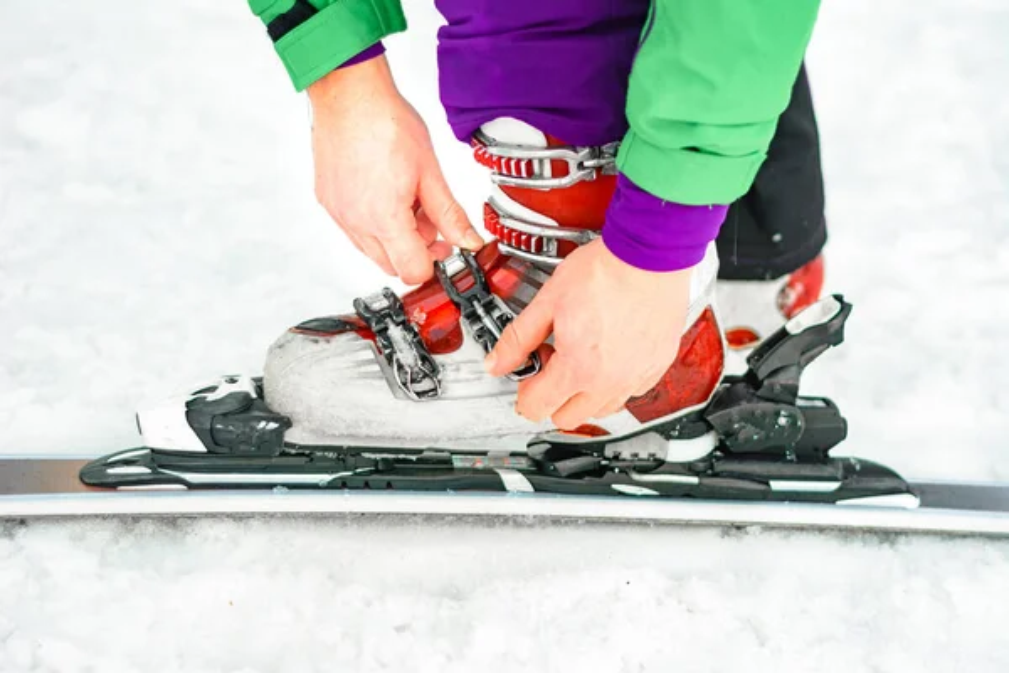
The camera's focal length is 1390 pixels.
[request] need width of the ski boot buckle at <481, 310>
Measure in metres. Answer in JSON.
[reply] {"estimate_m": 0.036}
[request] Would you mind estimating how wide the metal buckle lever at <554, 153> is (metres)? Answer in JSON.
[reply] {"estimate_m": 0.030}
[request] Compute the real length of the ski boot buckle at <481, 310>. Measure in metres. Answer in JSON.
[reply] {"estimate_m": 0.113}
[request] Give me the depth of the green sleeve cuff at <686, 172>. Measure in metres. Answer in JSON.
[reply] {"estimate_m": 0.885}
